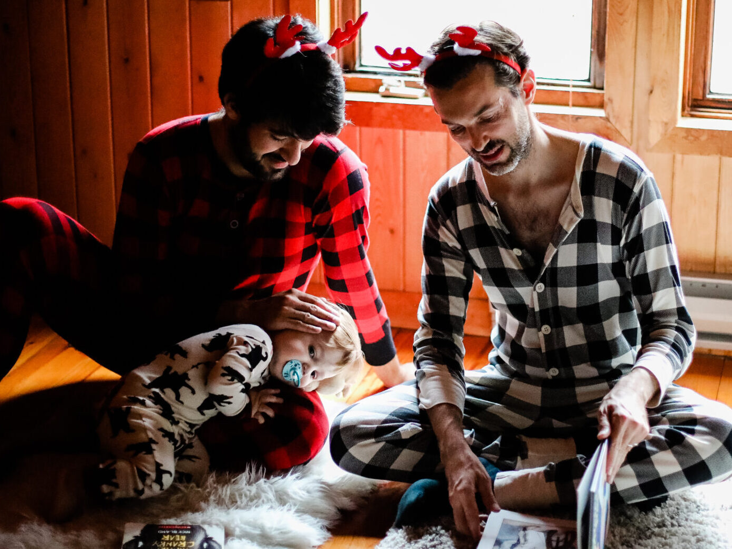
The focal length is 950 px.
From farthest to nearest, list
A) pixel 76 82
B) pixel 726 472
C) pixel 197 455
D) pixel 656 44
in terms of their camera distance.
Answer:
pixel 76 82 > pixel 656 44 > pixel 197 455 > pixel 726 472

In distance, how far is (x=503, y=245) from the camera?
186cm

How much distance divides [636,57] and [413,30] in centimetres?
66

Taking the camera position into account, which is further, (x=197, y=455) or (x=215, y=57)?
(x=215, y=57)

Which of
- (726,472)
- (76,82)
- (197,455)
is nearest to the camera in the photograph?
(726,472)

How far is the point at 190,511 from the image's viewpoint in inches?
74.5

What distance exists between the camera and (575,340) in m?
1.87

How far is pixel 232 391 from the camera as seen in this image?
1.90m

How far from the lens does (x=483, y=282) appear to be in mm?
1929

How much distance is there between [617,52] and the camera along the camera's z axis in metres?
2.52

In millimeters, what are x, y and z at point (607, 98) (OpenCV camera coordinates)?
(655, -478, 2567)

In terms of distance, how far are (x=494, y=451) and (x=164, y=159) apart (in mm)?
957

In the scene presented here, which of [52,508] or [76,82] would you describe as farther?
[76,82]

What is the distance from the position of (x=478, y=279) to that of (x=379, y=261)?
310 mm

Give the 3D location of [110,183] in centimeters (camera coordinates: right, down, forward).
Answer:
(-82, -29, 305)

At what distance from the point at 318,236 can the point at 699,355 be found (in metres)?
1.20

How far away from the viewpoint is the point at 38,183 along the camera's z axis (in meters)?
3.11

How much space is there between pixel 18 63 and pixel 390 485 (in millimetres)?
1875

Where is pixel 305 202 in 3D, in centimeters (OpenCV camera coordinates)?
(-14, -16, 215)

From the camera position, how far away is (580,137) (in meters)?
1.85

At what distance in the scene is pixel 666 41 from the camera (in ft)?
8.11

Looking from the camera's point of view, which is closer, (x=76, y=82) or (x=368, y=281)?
(x=368, y=281)

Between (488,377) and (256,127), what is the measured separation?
0.71m
